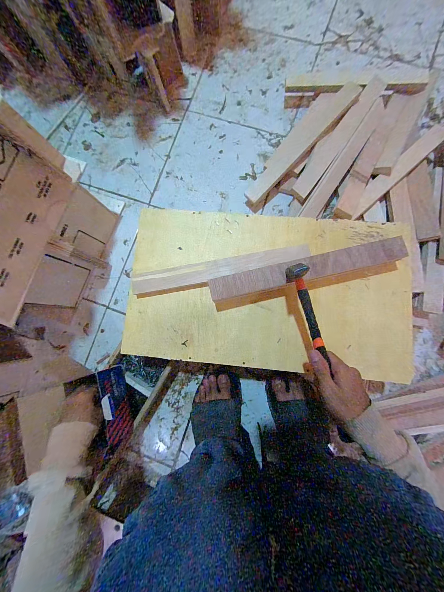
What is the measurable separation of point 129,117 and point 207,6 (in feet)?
1.169

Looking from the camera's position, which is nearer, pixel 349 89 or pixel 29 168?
pixel 29 168

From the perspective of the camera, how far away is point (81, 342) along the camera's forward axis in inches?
22.37

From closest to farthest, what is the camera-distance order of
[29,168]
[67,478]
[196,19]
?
[67,478] < [29,168] < [196,19]

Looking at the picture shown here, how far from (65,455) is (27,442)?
1.181 ft

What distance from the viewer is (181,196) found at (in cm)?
60.2

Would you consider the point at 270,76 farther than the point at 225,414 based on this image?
Yes

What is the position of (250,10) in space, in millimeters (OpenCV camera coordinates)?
(84, -828, 635)

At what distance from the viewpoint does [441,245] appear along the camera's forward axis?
1.536 ft

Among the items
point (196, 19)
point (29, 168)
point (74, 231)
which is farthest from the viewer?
point (196, 19)

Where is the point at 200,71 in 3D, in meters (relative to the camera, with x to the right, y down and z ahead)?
(-0.062, -0.648, 0.631)

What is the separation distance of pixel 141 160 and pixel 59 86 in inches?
13.86

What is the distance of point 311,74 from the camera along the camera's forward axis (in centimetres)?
60.4

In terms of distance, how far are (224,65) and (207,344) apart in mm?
782

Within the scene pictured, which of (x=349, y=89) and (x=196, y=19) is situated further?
(x=196, y=19)

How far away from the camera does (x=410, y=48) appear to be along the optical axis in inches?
23.48

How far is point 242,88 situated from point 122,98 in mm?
344

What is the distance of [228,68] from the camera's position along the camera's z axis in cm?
62.8

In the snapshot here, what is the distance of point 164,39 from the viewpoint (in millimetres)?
525

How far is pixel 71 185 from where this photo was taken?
450 millimetres

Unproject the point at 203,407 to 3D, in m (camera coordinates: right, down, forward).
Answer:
(-0.042, 0.256, 0.504)

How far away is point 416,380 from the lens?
1.631 feet

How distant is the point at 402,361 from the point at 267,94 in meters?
0.739
